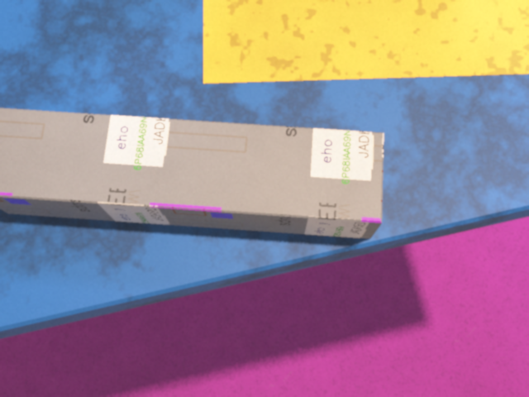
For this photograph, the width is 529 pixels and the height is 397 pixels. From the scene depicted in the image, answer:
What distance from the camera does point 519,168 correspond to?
348 mm

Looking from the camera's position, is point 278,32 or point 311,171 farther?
point 278,32

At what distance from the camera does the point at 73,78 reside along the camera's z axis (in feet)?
1.199

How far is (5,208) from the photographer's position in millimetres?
332

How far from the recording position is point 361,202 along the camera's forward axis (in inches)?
11.98

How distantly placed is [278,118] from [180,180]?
7.9 centimetres

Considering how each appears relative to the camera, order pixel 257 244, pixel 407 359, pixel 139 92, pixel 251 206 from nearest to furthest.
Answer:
pixel 251 206 → pixel 257 244 → pixel 139 92 → pixel 407 359

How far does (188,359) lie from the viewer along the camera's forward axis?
100.5 centimetres

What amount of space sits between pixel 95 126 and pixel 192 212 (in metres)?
0.067

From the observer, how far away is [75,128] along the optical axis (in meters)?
0.316

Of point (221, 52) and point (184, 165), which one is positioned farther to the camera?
point (221, 52)

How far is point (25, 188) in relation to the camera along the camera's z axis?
30.8 centimetres

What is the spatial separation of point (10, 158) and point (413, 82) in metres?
0.226

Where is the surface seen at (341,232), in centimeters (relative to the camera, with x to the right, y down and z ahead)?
(4.1, 1.8, 32.8)

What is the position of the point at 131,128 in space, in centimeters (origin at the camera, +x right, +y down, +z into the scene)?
(-6.8, -3.6, 31.6)

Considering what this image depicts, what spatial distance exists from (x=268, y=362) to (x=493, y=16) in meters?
0.744

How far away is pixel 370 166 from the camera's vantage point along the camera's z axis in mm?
309

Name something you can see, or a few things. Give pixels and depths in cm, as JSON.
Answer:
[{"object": "box", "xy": [191, 173], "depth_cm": 30.9}]
